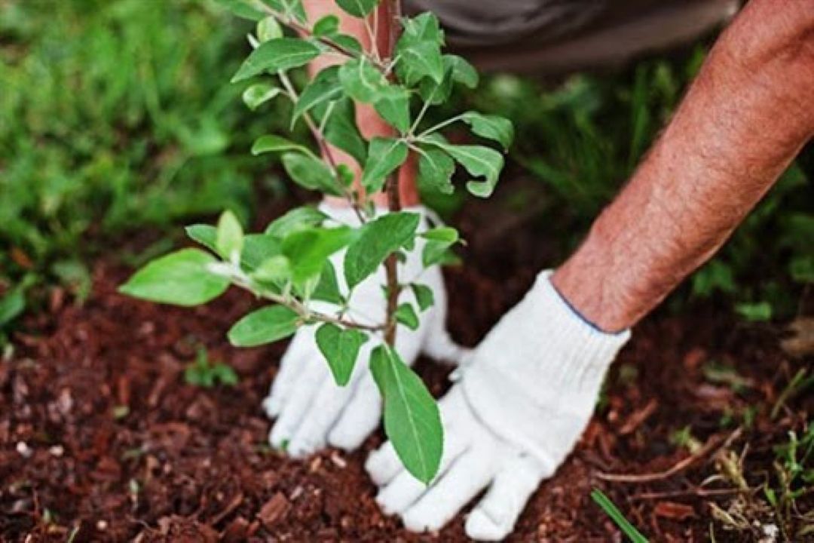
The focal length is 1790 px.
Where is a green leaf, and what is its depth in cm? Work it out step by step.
Location: (408, 415)
Endpoints: (384, 347), (430, 480)
Apparent size = √((430 - 384)² + (480 - 347)²) = 141 px
True size ≈ 9.6 cm
Depth = focal length · true size / apparent size = 1790 · 9.6 / 141 = 121.9 cm
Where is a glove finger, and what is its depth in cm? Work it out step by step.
Location: (414, 487)
Endpoints: (382, 508), (465, 442)
Apparent size = √((465 - 382)² + (508 - 442)²) = 106 px
True size ≈ 8.1 cm
Depth = focal length · true size / apparent size = 1790 · 8.1 / 106 = 136.8 cm
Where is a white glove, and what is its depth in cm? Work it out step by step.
Location: (360, 397)
Endpoints: (287, 450), (426, 221)
Apparent size = √((426 - 287)² + (450 - 221)²) = 268 px
True size ≈ 21.5 cm
Depth = focal length · true size / apparent size = 1790 · 21.5 / 268 = 143.6 cm
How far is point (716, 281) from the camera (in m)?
1.517
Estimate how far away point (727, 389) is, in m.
1.480
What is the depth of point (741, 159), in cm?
122.7
